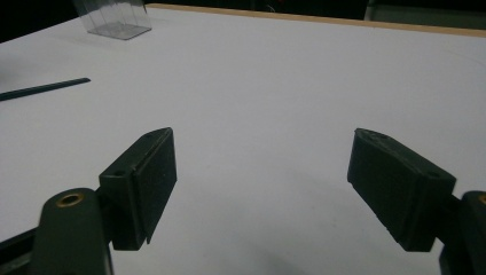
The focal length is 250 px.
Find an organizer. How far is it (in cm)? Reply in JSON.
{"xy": [115, 17], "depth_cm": 39.5}
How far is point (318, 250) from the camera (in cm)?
13.2
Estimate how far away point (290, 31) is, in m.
0.38
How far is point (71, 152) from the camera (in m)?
0.21
